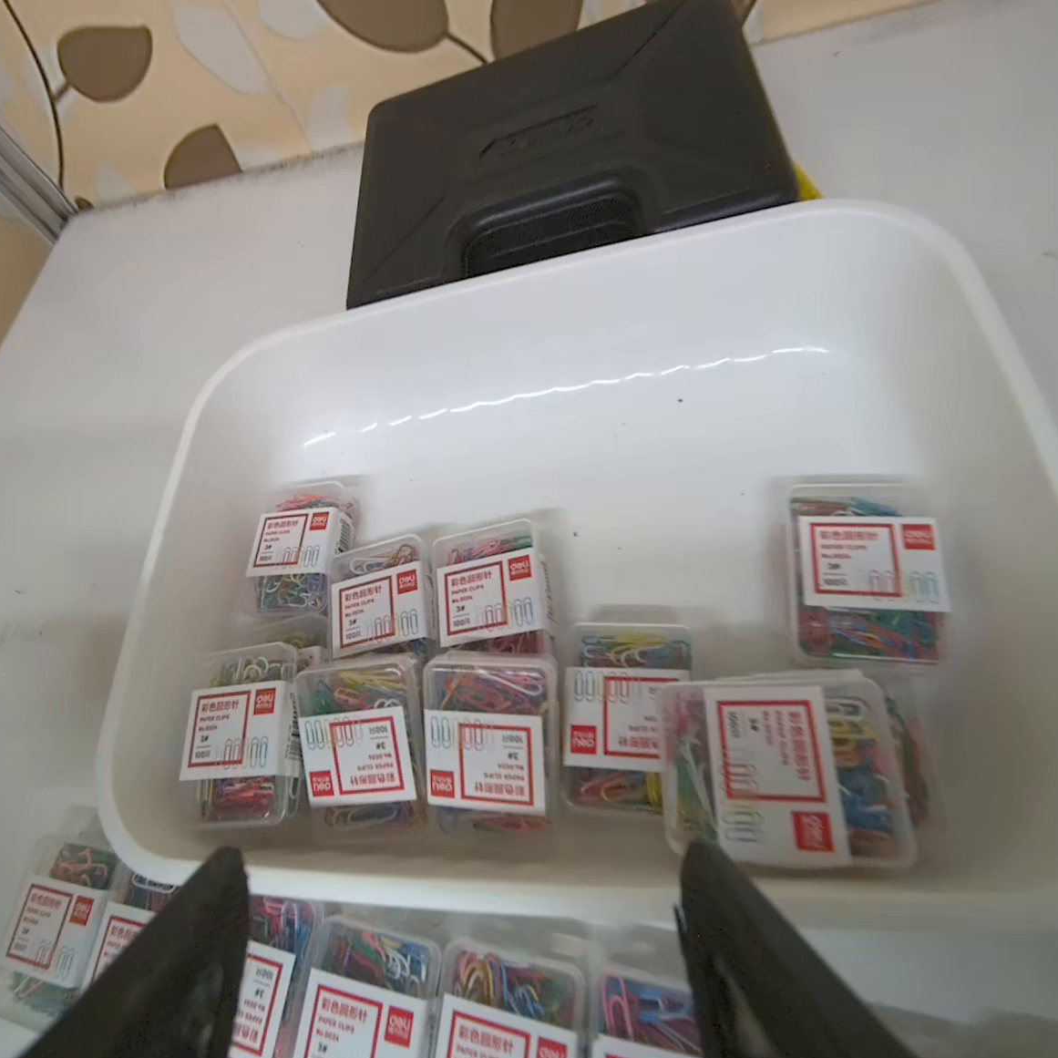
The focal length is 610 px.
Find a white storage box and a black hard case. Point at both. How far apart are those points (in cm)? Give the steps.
White storage box: at (608, 407), depth: about 32.5 cm
Black hard case: at (563, 141), depth: about 34.1 cm
Difference across the image: about 14.3 cm
Depth difference = 34.1 - 32.5 = 1.6 cm
Distance = sqrt(difference across the image^2 + depth difference^2) = sqrt(14.3^2 + 1.6^2) = 14.4 cm
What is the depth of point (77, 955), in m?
0.295
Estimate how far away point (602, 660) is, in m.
0.255
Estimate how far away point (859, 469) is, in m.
0.271
